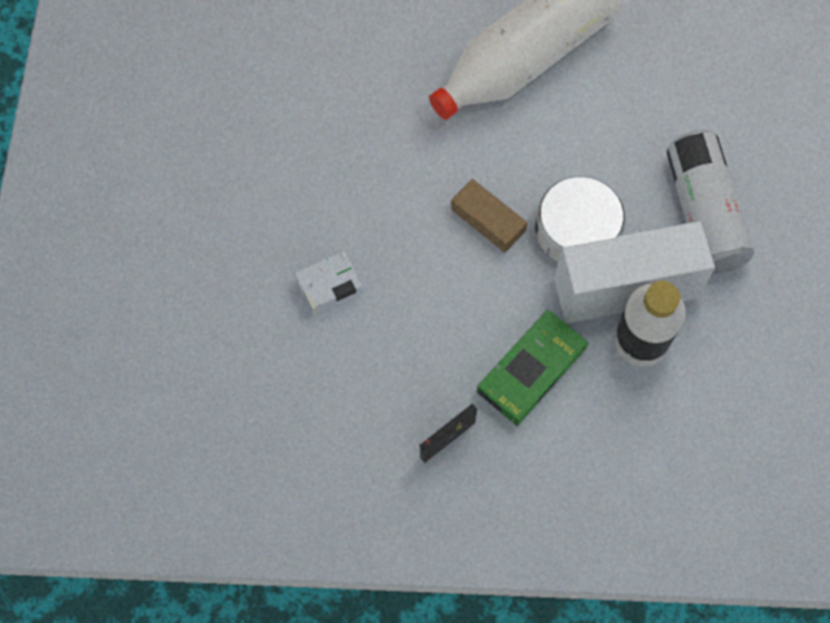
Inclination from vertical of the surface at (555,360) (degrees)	90
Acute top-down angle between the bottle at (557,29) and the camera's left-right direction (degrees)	40
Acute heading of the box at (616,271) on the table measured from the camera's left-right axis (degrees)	11
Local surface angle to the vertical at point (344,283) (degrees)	89
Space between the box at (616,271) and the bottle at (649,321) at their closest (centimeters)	0.4
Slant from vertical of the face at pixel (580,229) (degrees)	90
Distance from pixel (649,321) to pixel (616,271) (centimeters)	6.0
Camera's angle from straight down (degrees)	21
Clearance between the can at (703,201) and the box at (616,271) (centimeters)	0.4
